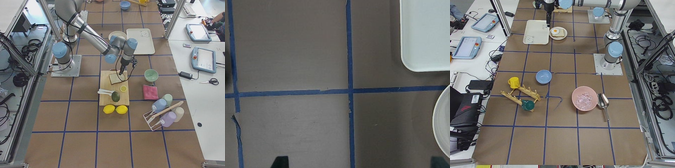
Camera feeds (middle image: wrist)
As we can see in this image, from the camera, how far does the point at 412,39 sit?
0.467 meters

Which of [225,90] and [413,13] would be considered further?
[225,90]

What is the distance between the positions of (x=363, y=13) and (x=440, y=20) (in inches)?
6.19

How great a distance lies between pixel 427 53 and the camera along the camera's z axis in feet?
1.541

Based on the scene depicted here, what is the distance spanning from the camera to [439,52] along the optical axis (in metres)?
0.469

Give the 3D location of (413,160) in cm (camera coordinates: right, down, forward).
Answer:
(16.3, 16.4, 49.9)

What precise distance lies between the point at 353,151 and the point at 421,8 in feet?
1.082

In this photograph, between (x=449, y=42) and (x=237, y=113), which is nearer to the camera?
(x=449, y=42)

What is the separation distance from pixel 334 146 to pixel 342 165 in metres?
0.047

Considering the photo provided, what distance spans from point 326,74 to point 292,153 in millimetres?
185

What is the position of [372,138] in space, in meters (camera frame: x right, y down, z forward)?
(0.074, 0.117, 0.496)

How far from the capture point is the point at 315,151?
0.502 m

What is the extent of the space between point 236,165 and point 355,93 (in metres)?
0.304

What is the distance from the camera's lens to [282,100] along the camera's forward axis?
1.614ft

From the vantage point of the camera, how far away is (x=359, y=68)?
0.479 meters

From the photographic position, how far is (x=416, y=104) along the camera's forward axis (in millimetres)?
484

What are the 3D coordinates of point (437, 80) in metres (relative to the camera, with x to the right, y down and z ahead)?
(0.207, -0.006, 0.478)

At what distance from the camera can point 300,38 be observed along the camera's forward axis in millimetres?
476

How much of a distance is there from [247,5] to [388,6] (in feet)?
0.944

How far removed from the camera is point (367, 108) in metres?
0.488

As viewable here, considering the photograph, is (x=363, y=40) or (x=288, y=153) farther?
(x=288, y=153)
